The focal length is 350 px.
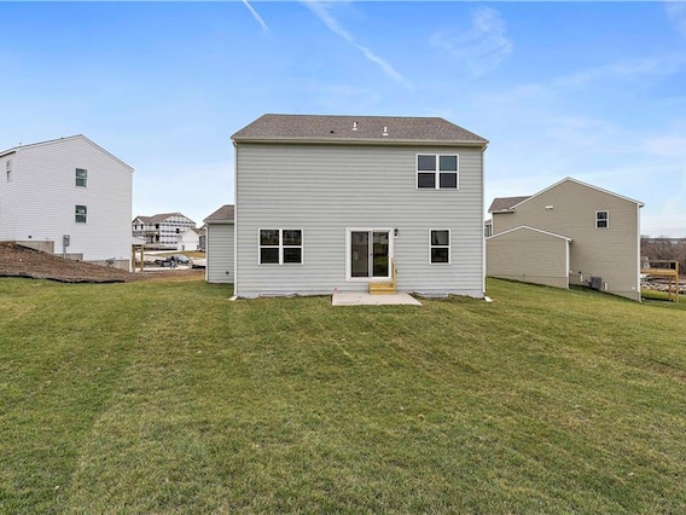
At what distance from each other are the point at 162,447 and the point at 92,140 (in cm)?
2704

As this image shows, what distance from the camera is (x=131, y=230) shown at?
27303 millimetres

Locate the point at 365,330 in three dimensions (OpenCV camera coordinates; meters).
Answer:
(0.52, 1.64, 7.95)

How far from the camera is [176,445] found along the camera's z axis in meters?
3.76

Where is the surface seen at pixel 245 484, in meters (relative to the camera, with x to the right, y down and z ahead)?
(-0.84, 1.97, 3.13)

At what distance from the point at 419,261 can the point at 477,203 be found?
9.45 feet

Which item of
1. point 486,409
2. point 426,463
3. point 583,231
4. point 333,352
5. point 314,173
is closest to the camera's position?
point 426,463

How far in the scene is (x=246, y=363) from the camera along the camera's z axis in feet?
20.6

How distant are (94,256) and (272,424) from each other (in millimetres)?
25828

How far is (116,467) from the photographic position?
3.39m

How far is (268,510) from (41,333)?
705 centimetres

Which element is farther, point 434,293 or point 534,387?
point 434,293

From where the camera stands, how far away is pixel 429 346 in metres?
7.04

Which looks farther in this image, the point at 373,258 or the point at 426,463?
the point at 373,258

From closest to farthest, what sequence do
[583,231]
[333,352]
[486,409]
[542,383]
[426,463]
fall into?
1. [426,463]
2. [486,409]
3. [542,383]
4. [333,352]
5. [583,231]

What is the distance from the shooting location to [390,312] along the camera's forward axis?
9364 millimetres

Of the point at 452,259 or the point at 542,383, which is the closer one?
the point at 542,383

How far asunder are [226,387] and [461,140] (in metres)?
10.6

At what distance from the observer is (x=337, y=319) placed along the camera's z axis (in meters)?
8.77

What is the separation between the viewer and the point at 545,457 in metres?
3.44

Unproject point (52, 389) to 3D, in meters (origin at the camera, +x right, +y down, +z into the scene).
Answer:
(-4.02, 1.84, 5.13)

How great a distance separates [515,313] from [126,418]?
9.21 metres

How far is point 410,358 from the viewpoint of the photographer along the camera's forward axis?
253 inches
